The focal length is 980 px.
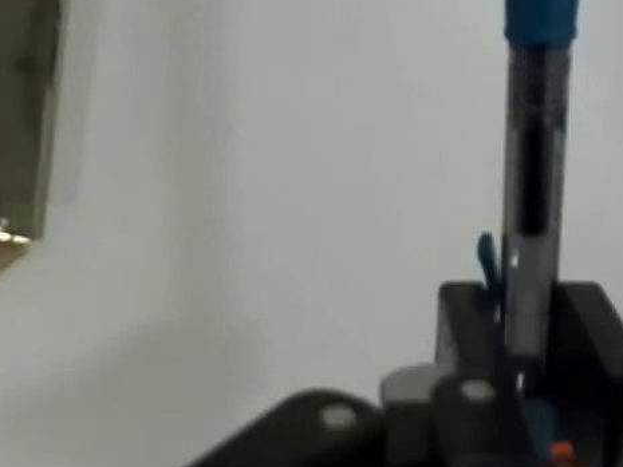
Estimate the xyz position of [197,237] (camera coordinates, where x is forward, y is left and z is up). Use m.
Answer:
(0.246, 0.028, -0.001)

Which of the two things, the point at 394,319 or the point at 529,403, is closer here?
the point at 529,403

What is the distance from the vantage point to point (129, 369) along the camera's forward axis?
25.8 centimetres

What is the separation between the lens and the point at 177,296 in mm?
251

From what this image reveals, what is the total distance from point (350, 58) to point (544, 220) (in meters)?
0.090

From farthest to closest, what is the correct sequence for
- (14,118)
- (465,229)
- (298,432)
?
(465,229) → (14,118) → (298,432)

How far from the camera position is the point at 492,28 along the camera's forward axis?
229 mm

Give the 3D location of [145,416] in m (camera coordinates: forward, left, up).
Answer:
(0.263, 0.044, -0.049)

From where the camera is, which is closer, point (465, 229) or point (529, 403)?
point (529, 403)

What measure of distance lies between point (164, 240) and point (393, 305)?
0.060 metres

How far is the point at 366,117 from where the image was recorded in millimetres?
236

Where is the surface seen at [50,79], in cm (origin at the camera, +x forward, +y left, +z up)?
(22.2, 5.8, 3.4)

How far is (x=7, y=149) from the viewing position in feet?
0.742

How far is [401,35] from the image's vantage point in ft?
0.754

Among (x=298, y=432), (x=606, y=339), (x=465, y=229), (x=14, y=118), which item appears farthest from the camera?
(x=465, y=229)

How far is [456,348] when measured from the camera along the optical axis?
14.8 cm

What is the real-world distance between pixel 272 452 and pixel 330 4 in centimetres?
13.9

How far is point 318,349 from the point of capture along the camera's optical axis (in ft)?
0.841

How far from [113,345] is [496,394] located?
0.149m

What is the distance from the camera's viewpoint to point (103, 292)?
25.1 centimetres

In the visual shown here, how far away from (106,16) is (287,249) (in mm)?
70

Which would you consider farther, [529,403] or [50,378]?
[50,378]

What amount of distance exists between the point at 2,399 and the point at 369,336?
0.098 metres
